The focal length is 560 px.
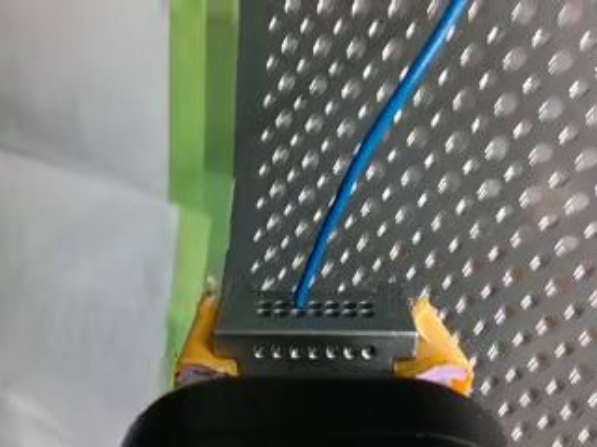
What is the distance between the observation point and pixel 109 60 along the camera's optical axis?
0.38m

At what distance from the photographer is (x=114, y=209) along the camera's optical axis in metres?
0.40

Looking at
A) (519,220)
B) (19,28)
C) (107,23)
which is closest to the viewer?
(519,220)

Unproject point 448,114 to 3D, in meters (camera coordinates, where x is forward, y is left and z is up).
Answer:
(0.281, -0.075, 0.054)

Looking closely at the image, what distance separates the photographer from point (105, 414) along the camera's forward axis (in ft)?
1.49

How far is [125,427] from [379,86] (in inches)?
12.97

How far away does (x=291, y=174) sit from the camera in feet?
1.08

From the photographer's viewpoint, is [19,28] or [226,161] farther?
[19,28]

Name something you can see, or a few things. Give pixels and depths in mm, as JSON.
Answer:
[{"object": "connector", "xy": [316, 311], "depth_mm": 122}, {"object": "green tape", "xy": [202, 140], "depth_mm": 354}]

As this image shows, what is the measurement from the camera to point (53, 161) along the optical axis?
0.43 m

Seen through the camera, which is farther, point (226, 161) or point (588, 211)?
point (226, 161)

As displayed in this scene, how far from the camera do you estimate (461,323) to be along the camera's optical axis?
298mm

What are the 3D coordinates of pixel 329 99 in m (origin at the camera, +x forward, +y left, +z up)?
(0.310, -0.017, 0.068)

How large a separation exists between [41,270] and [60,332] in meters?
0.05

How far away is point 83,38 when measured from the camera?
1.272 feet

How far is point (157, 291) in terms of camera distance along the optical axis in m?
0.40

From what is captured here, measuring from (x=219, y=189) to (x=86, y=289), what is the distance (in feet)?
0.53

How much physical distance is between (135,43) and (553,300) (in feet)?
0.95
